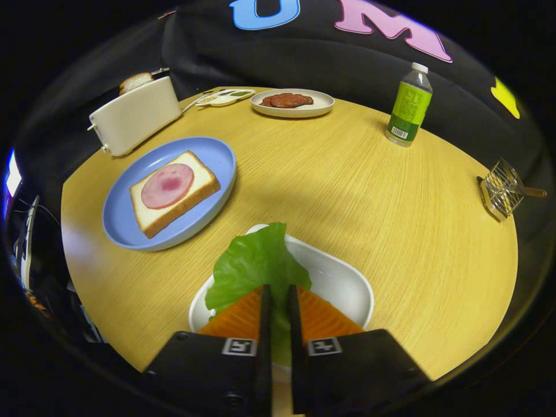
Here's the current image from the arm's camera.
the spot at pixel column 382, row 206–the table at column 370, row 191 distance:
1.2 inches
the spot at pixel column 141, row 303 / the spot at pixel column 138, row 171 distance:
9.3 inches
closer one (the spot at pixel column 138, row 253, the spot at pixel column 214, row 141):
the spot at pixel column 138, row 253
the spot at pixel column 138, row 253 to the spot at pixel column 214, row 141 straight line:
8.2 inches
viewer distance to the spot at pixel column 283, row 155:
11.2 inches
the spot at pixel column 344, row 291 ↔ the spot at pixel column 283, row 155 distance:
9.1 inches
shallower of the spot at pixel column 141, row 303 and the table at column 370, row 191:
the spot at pixel column 141, row 303
